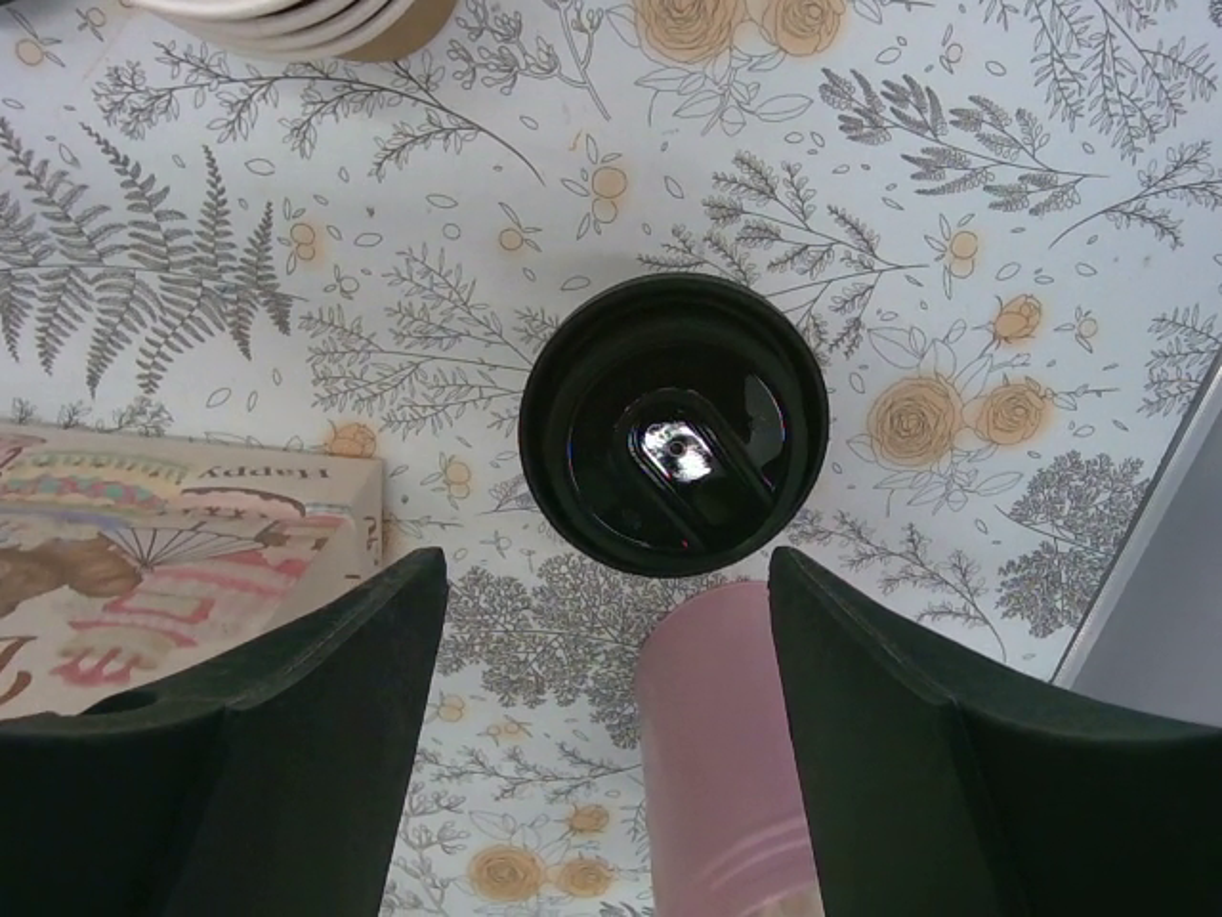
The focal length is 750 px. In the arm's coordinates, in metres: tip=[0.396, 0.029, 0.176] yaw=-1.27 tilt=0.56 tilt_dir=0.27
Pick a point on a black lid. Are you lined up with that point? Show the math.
Black lid: at (673, 428)
Where the gripper would land: (603, 470)
Offset right in the image ≈ 0.018 m
Offset up in the image ≈ 0.012 m
Image right, in the arm's axes = (cos(yaw), sin(yaw)) = (cos(-1.27), sin(-1.27)) = (0.296, -0.955)
Image up, in the arm's axes = (-sin(yaw), cos(yaw)) = (0.955, 0.296)
Move = offset right × image right + offset up × image up = 0.018 × (0.296, -0.955) + 0.012 × (0.955, 0.296) = (0.017, -0.014) m
New position = tip + move = (0.396, 0.029) + (0.017, -0.014) = (0.413, 0.015) m
Distance to move = √(0.017² + (-0.014)²) = 0.022 m
Lined up (within 0.02 m)? 0.022 ≥ 0.02, so no
